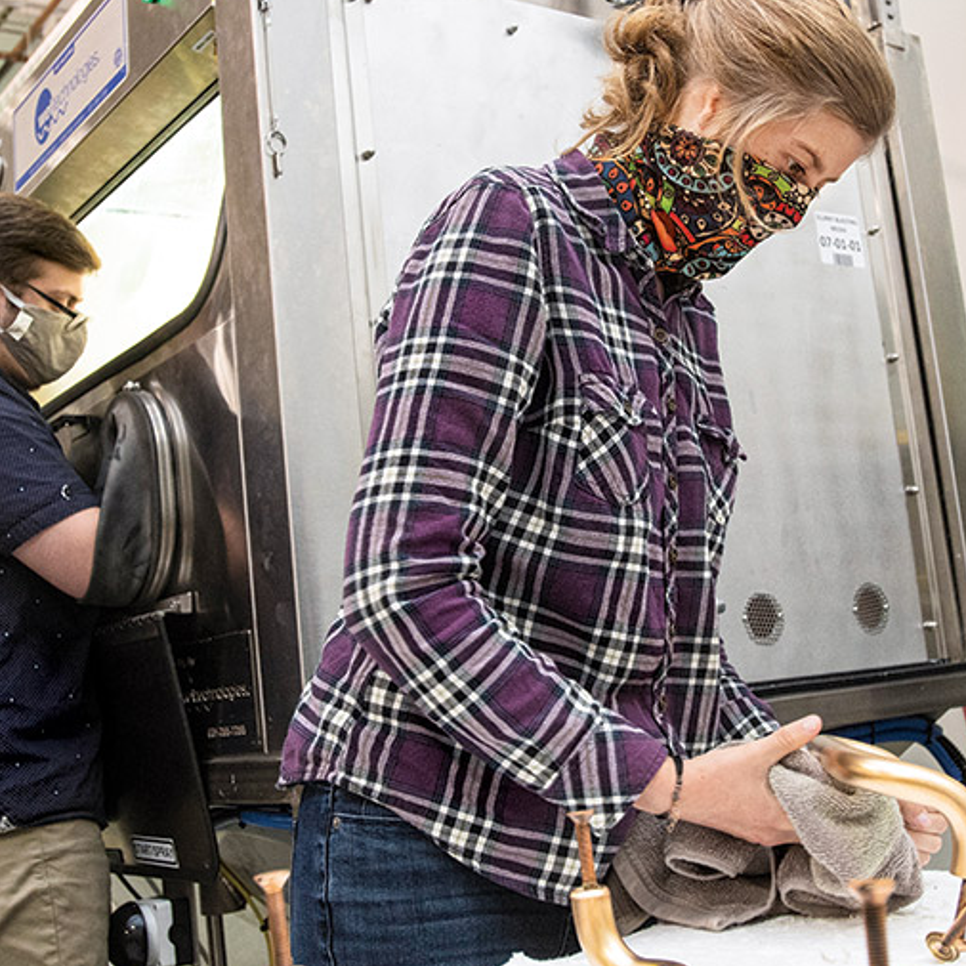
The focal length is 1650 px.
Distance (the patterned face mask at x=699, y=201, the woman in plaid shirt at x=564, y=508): 34 cm
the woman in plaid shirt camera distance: 143 cm
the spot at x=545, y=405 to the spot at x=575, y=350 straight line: 6 cm
